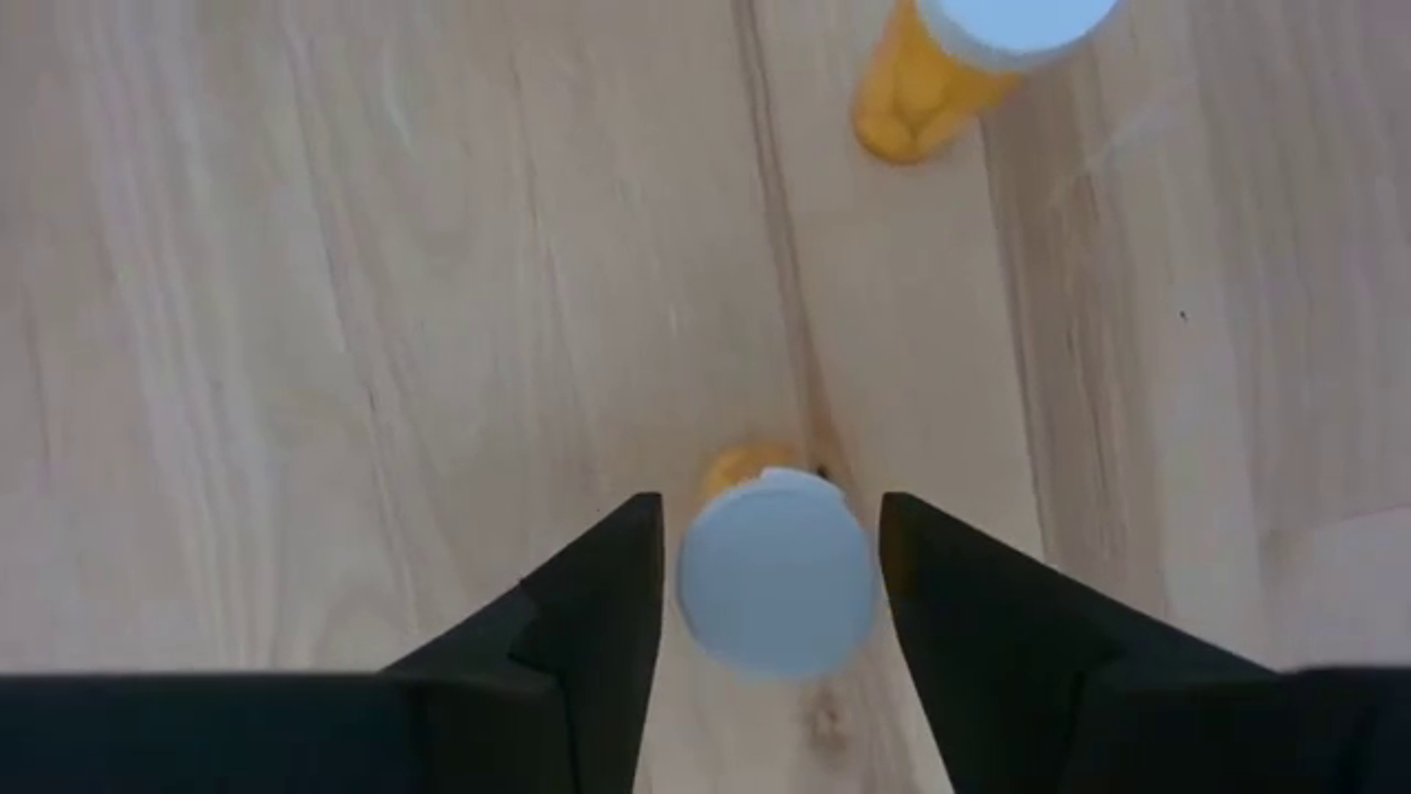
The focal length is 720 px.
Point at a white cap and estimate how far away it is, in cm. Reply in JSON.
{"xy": [777, 572], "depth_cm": 9.3}
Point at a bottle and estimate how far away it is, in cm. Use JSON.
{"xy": [957, 51], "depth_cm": 9.2}
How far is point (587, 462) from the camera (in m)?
0.153
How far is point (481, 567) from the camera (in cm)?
15.4
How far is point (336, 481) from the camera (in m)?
0.154
